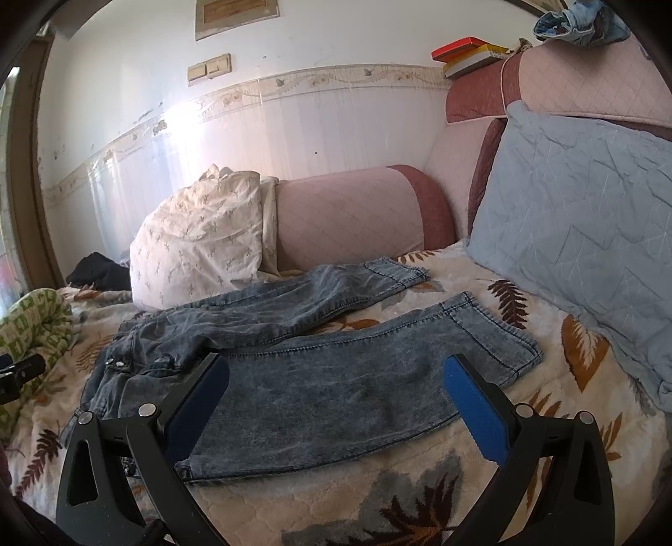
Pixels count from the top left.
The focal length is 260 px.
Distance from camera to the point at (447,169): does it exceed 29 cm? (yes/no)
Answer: yes
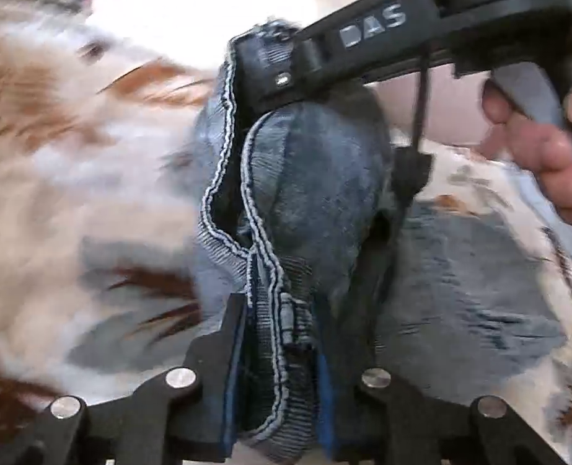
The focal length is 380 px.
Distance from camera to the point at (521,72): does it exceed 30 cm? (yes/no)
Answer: no
